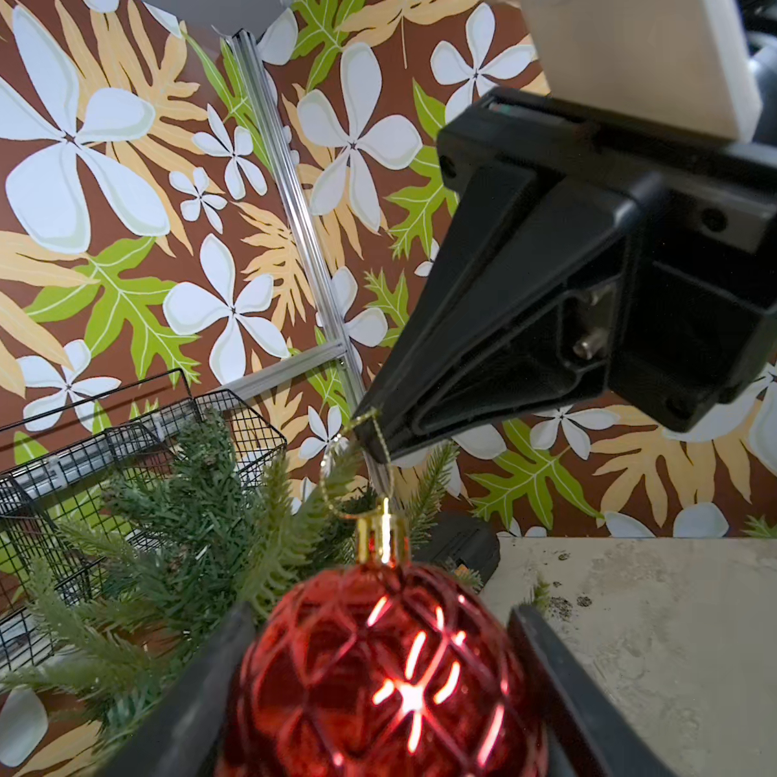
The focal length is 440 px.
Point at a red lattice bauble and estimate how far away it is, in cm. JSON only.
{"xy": [379, 684], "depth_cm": 6.2}
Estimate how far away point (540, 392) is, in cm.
13.4
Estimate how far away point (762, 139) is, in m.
0.109
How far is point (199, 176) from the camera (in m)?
0.683
